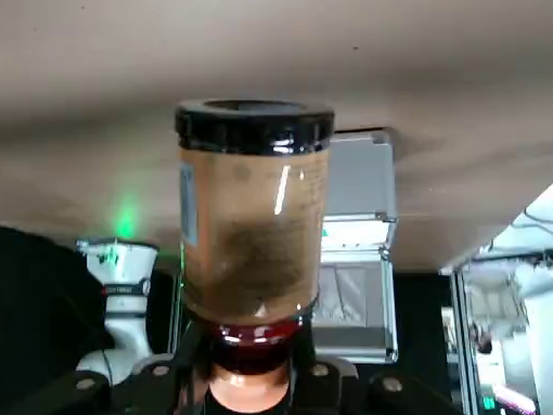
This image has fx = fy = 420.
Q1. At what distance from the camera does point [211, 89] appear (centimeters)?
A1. Roughly 43.9 cm.

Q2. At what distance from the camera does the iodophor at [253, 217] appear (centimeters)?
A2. Roughly 10.5 cm.

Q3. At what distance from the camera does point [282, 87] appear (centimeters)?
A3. Roughly 43.3 cm.

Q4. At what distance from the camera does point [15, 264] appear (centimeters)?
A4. Roughly 103.1 cm.

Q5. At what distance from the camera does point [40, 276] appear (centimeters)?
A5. Roughly 108.7 cm.

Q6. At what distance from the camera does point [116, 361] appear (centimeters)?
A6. Roughly 110.2 cm.

